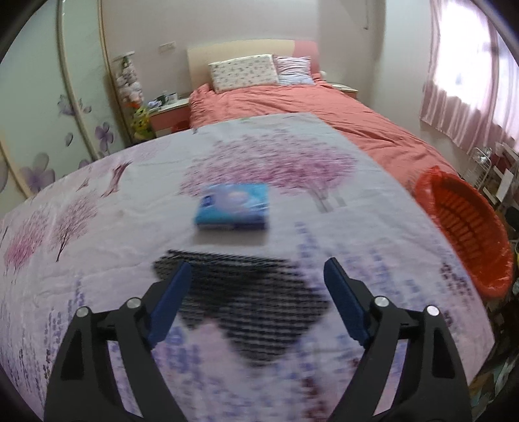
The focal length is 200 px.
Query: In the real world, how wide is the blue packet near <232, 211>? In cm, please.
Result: about 6.8 cm
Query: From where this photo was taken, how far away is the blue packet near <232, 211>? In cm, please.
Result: about 18.2 cm
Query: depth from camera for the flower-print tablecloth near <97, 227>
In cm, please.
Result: about 20.1 cm
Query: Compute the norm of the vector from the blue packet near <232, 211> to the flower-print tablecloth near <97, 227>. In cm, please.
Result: about 19.2 cm
